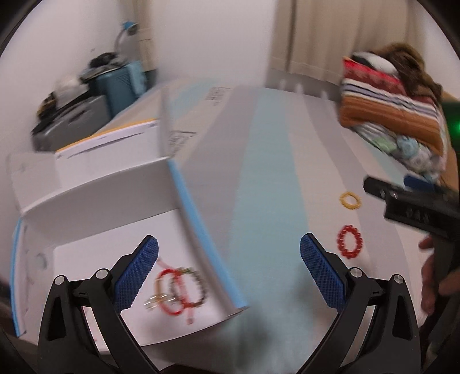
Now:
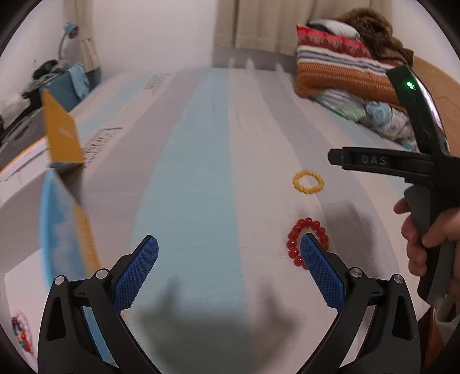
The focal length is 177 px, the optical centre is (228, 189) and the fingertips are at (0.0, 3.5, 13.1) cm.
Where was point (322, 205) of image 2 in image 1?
[360, 219]
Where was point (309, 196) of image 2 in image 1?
[351, 211]
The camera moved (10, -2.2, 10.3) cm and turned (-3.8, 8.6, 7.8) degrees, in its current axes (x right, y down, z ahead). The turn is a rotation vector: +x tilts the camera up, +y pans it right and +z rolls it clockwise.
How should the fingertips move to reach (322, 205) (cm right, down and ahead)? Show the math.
In image 1: (360, 219)
Lens distortion: too large to triangulate
Depth by eye ~ 27.9 cm
Right of the camera ~ 16.5 cm
Down from the camera ~ 2.9 cm
From the fingertips = (right, down, depth) - fingertips = (16.5, 2.9, 27.9) - (0.0, 3.5, 13.1) = (16.5, -0.6, 14.8) cm
If I closed now, would that point be between the fingertips? no
